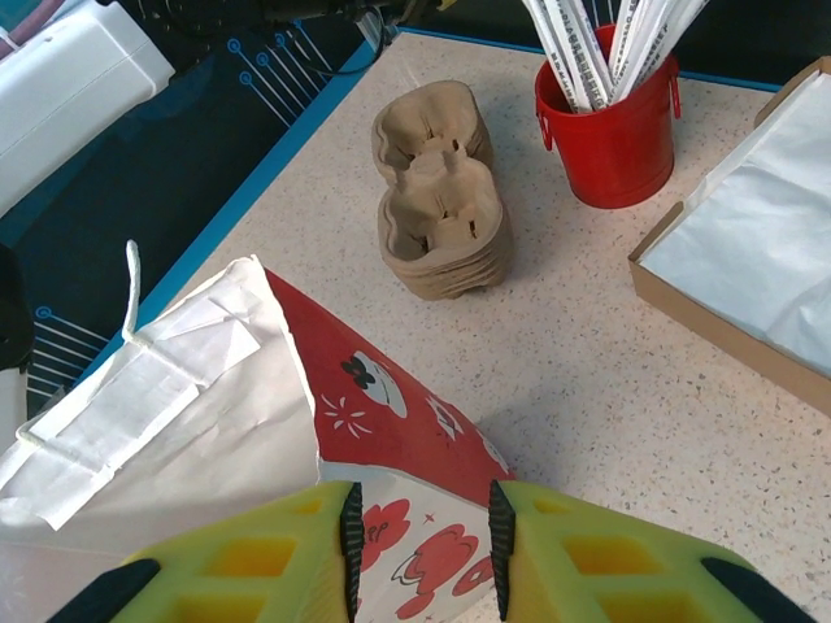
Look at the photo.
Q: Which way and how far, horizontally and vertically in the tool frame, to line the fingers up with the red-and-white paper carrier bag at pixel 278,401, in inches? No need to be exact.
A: 3 in left, then 4 in down
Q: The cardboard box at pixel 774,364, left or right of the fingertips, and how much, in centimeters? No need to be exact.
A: 22 cm right
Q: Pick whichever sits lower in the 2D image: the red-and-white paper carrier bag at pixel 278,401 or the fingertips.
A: the fingertips
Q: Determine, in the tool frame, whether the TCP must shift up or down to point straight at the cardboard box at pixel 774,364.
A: down
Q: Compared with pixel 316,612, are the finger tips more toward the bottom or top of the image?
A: top
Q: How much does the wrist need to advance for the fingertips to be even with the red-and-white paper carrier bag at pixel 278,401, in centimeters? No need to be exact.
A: 18 cm
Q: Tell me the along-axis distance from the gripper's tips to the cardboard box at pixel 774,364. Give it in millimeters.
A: 200 mm
